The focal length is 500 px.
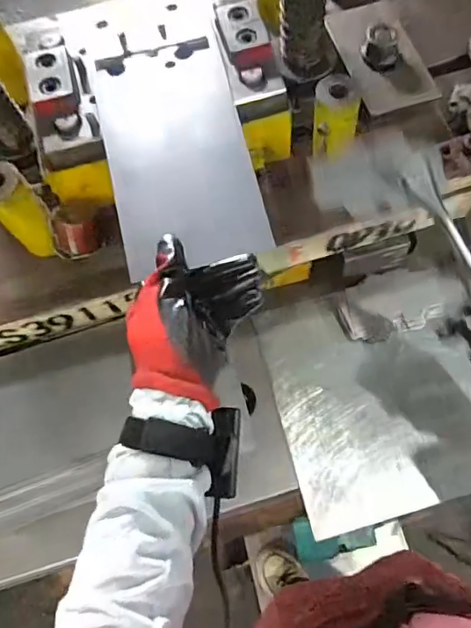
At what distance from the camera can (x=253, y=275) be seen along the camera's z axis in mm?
401

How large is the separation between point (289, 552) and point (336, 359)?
830 mm

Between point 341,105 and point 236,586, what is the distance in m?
1.215

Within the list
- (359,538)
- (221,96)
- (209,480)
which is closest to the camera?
(209,480)

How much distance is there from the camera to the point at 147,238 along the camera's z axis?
0.421 metres

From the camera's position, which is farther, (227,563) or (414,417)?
(227,563)

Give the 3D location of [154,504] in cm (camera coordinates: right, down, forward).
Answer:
(-5.2, 12.3, 32.5)

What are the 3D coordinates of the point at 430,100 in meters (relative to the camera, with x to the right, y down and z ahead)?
(0.203, -0.221, 0.509)

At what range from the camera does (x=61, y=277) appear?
53.9 cm

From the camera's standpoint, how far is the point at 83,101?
1.527ft

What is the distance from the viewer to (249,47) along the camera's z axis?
461 millimetres

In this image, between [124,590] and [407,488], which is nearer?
[124,590]

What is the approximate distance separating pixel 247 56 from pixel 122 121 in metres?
0.129

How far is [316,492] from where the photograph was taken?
1.721ft

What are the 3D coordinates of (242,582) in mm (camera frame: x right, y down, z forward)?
(19, 690, 1276)

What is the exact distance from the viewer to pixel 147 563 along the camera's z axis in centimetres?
31.9

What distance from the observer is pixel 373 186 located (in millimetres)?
410

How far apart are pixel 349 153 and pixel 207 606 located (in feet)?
3.880

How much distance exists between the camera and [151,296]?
37.3 cm

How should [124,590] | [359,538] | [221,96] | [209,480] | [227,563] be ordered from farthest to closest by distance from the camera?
[227,563] → [359,538] → [221,96] → [209,480] → [124,590]

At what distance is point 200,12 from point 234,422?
15.56 inches

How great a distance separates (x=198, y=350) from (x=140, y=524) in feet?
0.400

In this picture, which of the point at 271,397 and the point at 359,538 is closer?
the point at 271,397
